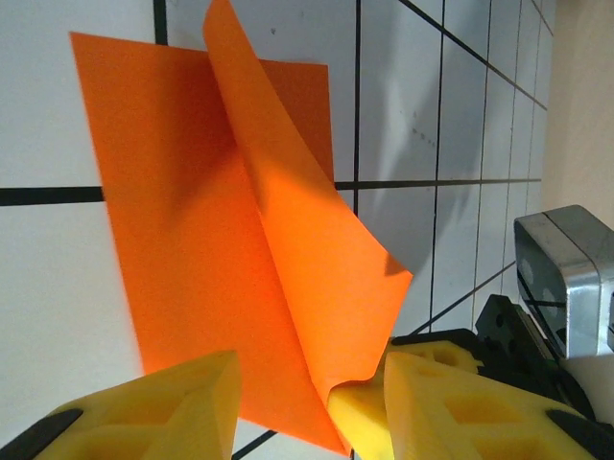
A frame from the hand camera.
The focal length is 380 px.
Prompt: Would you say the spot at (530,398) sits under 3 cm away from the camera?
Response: Nope

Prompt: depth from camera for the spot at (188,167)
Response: ~11.6 cm

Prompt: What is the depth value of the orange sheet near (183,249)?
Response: ~11.8 cm

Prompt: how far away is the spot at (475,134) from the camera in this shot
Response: ~31.3 cm

